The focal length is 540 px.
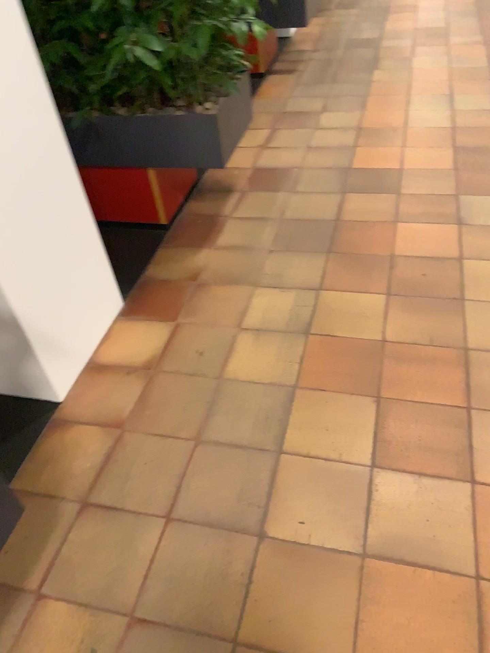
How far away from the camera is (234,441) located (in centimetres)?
159

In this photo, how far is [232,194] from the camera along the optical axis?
2693 millimetres

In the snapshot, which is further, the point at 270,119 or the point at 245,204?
the point at 270,119

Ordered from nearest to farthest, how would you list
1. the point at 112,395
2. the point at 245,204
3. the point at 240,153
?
1. the point at 112,395
2. the point at 245,204
3. the point at 240,153

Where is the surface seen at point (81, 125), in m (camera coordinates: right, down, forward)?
(-0.64, -0.77, 2.14)

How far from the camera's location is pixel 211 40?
2.13 meters

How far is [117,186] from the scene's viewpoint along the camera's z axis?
2.45m

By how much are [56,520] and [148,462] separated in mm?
282

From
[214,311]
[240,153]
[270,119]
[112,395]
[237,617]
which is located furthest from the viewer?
[270,119]

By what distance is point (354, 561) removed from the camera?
128 centimetres

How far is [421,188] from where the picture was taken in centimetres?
255

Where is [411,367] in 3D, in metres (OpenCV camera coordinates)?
(0.53, 0.15, 1.73)

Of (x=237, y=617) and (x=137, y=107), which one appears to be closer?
(x=237, y=617)

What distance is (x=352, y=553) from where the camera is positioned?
130cm

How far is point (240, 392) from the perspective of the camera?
1727mm

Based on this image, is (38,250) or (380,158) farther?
(380,158)

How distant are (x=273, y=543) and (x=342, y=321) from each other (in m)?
0.84

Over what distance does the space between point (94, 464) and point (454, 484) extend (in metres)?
0.99

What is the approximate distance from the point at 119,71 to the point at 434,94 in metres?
2.30

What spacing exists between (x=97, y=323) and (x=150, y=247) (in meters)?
0.61

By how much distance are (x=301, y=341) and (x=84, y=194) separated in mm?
1198

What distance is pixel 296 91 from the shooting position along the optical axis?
3713 mm

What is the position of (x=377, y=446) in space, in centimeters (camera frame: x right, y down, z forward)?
(37, 36, 152)
